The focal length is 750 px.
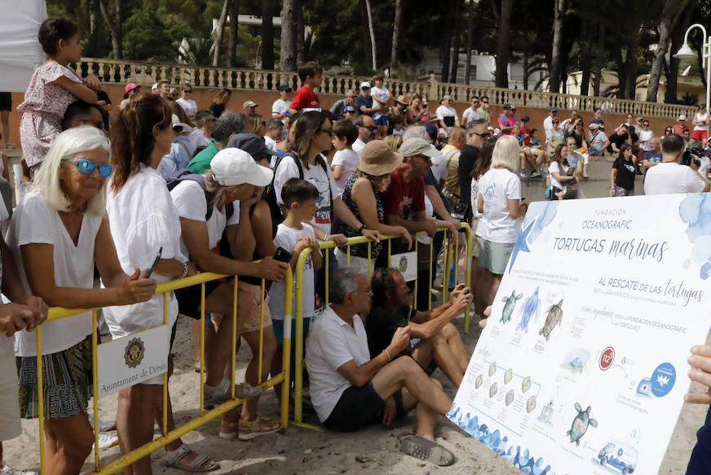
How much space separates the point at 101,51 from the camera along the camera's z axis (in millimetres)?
37694

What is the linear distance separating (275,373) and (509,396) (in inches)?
130

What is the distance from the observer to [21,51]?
22.1 feet

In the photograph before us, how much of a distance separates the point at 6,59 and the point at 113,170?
329 centimetres

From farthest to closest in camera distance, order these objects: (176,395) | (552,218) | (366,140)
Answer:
(366,140)
(176,395)
(552,218)

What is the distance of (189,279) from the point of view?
4.12 m

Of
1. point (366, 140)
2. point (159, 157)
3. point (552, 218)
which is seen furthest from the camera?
point (366, 140)

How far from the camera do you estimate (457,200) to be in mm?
9942

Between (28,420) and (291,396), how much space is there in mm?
1808

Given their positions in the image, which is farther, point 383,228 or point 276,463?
point 383,228

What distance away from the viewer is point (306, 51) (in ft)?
139

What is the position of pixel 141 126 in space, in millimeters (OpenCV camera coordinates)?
(-1109, -575, 4076)

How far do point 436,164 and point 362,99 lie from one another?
5.26 m

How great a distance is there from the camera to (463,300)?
5084 millimetres

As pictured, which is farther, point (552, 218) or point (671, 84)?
point (671, 84)

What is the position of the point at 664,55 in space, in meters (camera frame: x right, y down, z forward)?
(14.66, -8.59, 35.14)

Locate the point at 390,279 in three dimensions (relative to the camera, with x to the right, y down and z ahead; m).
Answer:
(0.26, 0.31, 5.57)

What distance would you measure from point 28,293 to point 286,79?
21.5 m

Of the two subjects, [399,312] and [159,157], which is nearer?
[159,157]

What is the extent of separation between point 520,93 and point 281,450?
27.4 metres

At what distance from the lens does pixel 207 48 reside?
41.0 metres

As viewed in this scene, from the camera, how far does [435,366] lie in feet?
18.6

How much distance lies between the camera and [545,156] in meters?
14.9
